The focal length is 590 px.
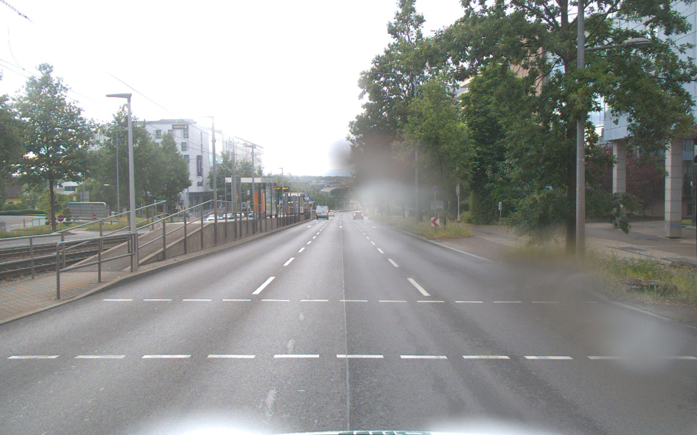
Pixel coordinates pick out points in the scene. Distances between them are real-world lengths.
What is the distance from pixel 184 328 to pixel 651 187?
178 ft

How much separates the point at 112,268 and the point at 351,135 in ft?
113

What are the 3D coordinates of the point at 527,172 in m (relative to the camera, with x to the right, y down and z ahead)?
(4.92, -1.13, 16.65)

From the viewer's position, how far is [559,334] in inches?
301

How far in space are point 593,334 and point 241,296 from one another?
6147 millimetres

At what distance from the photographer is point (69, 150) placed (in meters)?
52.5

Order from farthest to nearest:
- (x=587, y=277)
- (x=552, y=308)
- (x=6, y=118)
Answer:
(x=6, y=118), (x=587, y=277), (x=552, y=308)

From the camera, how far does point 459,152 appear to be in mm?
35736

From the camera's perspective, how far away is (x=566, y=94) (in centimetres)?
1392

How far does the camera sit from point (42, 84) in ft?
169

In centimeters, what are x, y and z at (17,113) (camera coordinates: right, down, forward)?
(-2412, -687, 4194)

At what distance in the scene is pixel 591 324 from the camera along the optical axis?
27.4ft

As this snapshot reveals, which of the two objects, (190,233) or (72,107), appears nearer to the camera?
(190,233)

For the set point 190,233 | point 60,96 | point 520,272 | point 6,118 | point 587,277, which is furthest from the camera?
point 60,96

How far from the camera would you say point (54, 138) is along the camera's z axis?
161 ft

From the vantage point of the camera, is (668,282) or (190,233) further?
(190,233)

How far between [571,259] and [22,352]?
1403 centimetres

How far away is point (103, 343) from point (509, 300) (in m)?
6.90

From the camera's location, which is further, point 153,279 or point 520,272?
point 520,272

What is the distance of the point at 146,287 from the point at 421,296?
571 centimetres

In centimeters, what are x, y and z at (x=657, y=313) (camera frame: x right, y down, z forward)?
(484, 152, 937)

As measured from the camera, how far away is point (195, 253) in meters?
20.3

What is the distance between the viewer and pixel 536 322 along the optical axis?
8.60 meters
